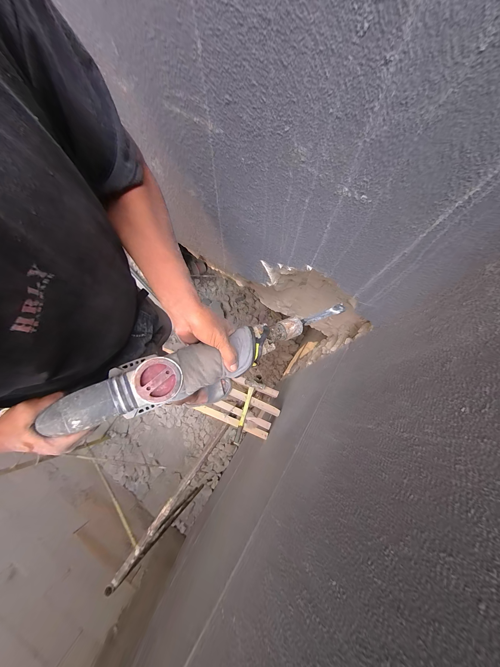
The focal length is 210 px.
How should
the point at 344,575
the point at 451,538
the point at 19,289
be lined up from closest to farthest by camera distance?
1. the point at 451,538
2. the point at 19,289
3. the point at 344,575

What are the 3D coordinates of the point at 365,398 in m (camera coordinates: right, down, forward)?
(0.224, 0.126, 0.418)

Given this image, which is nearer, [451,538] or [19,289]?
[451,538]

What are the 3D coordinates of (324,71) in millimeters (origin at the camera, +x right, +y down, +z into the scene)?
(80, -283, 232)

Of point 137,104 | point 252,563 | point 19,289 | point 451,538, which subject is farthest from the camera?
point 252,563

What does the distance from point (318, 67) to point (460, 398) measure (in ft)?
1.26

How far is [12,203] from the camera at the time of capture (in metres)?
0.17

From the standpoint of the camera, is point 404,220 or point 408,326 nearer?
point 404,220

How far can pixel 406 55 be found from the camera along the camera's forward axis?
0.19m

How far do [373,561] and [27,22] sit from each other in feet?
1.72

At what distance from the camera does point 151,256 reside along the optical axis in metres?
0.32

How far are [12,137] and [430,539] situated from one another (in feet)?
1.51

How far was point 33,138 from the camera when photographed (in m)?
0.17

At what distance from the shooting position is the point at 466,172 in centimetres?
23.4

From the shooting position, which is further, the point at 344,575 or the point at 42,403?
the point at 42,403

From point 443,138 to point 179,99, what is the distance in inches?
15.00

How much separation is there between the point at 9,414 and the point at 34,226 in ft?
0.85

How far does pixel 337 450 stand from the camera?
0.40m

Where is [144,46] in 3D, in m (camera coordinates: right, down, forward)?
(-0.154, -0.418, 0.313)

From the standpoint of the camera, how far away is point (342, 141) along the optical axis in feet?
0.90

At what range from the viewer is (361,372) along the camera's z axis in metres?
0.51

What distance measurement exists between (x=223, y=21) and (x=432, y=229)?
0.36m

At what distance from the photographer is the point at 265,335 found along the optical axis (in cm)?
39.7
